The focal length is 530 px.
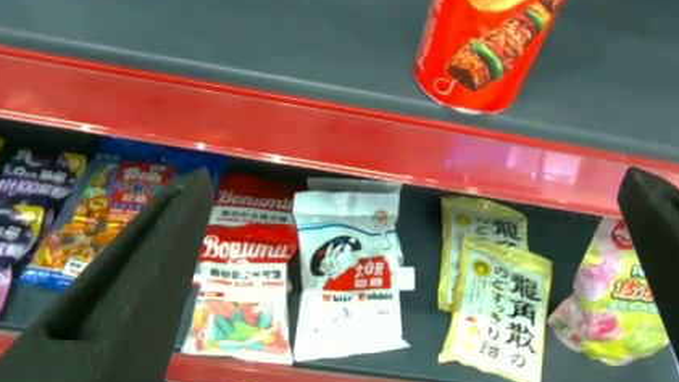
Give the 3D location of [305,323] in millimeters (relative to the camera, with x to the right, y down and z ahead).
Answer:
(-40, 162, 648)

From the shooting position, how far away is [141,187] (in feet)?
2.388

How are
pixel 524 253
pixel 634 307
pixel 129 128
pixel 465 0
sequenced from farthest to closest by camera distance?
pixel 524 253 → pixel 634 307 → pixel 129 128 → pixel 465 0

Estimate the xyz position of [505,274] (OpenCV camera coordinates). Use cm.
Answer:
(22.9, 11.6, 71.5)

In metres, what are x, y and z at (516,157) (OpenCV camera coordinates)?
(0.107, -0.020, 0.315)

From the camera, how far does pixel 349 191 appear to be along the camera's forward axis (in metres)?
0.734

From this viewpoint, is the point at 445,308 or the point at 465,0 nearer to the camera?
the point at 465,0

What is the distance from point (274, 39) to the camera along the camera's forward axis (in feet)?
1.107

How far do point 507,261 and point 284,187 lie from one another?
0.336 meters

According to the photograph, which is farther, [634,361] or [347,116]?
[634,361]

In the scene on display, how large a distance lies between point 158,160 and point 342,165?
508mm

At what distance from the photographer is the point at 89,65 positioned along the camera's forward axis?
0.990 ft

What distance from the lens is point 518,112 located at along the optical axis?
1.041 feet

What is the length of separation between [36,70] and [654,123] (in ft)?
1.212

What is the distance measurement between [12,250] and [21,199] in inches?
3.14

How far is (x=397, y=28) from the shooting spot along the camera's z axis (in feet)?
1.200

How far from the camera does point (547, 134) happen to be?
31.3 cm

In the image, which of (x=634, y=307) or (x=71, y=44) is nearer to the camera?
(x=71, y=44)

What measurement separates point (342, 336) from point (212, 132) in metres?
0.400

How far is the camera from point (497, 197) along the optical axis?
327mm

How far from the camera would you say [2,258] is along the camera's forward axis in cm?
66.5

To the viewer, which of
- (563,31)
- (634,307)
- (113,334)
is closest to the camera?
(113,334)

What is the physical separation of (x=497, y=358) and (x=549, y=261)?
178mm
